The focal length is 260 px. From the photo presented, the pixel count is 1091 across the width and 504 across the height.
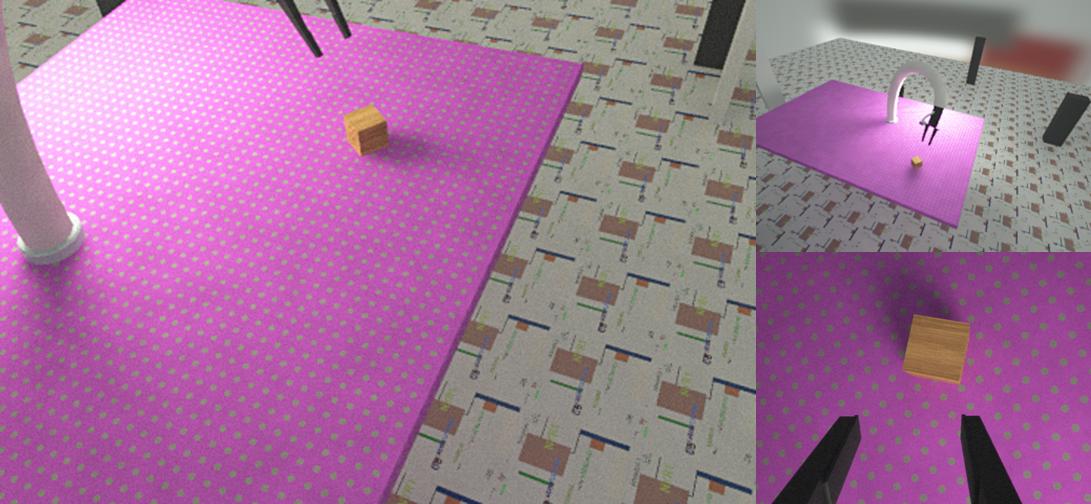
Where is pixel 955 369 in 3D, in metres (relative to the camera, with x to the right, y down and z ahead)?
(0.027, -0.007, 0.221)

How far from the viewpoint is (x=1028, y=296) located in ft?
0.875

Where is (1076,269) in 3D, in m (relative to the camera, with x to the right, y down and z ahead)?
(0.157, -0.111, 0.261)

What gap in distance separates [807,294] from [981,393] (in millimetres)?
225

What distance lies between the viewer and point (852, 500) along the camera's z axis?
275 mm

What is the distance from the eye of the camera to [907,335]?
0.283 meters

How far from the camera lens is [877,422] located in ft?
0.916

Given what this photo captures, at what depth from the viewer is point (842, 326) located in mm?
296

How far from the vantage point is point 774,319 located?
310 millimetres

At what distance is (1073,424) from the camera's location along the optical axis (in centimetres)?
24.8

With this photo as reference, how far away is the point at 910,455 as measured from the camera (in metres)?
0.270

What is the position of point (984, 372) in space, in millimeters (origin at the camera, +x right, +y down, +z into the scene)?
(62, -5, 266)

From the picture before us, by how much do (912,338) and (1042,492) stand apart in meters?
0.190

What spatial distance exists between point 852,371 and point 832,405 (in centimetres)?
4.3

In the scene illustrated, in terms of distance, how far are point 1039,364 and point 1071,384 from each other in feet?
0.117

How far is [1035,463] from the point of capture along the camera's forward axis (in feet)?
0.822
